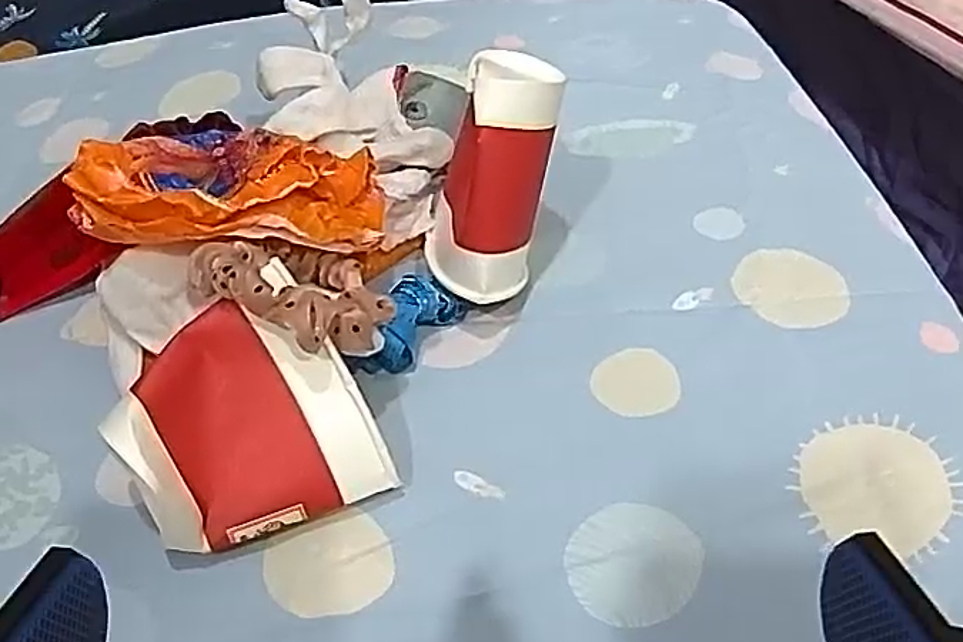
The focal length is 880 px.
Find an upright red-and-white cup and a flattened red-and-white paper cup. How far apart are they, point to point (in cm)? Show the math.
Upright red-and-white cup: at (498, 177), depth ≈ 33.0 cm
Flattened red-and-white paper cup: at (256, 434), depth ≈ 28.6 cm
Difference across the image ≈ 12.3 cm
Depth difference = 33.0 - 28.6 = 4.4 cm
Distance = √(difference across the image² + depth difference²) = √(12.3² + 4.4²) = 13.1 cm
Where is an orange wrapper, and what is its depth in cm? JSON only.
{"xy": [227, 191], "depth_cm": 33.5}
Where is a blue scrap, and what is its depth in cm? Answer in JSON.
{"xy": [405, 327], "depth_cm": 33.8}
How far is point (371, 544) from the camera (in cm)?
28.8
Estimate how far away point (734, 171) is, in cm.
43.2
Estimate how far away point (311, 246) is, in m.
0.320
